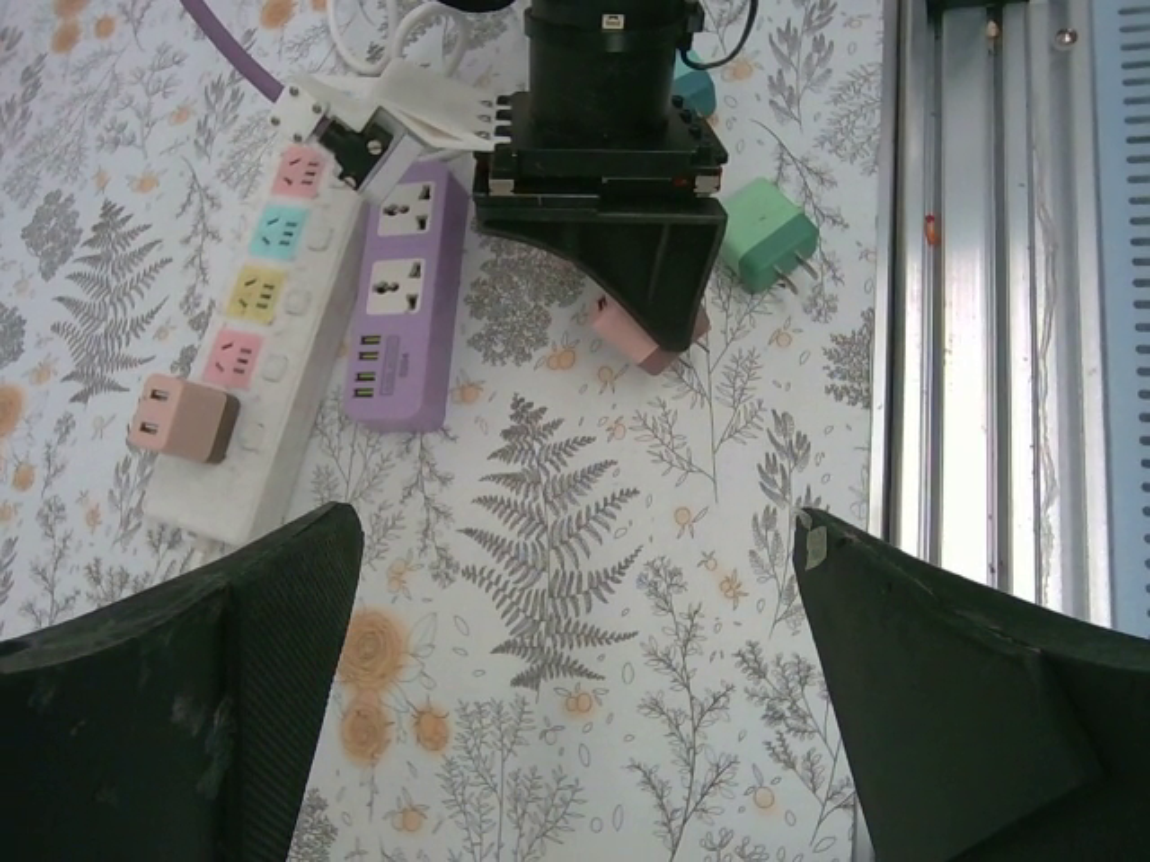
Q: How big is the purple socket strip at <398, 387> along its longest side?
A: Around 16.1 cm long.
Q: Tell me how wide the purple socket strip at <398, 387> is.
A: About 5.6 cm across.
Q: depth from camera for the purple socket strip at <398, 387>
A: Somewhere near 38.7 cm.
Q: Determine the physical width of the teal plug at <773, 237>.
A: I'd say 4.5 cm.
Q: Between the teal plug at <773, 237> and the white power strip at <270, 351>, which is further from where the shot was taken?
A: The farther one is the white power strip.
